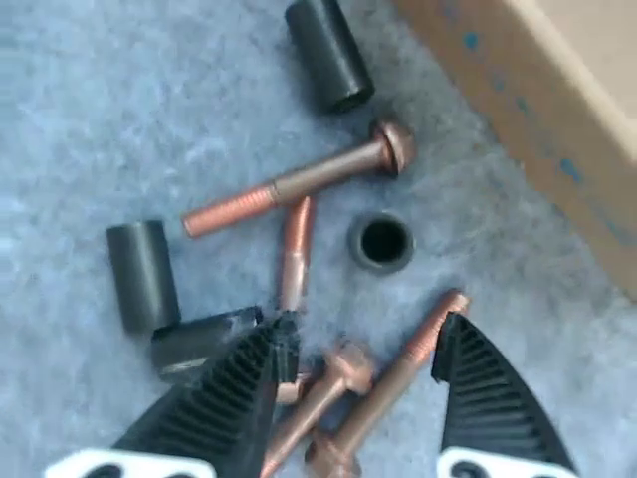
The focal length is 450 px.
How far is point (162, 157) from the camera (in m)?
0.15
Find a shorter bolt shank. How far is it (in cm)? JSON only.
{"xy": [294, 254], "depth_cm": 14.3}
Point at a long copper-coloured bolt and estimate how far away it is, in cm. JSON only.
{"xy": [300, 183], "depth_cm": 13.6}
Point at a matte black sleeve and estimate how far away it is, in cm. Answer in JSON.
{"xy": [328, 45], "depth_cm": 13.6}
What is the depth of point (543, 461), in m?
0.07
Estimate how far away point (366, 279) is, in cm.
15.2
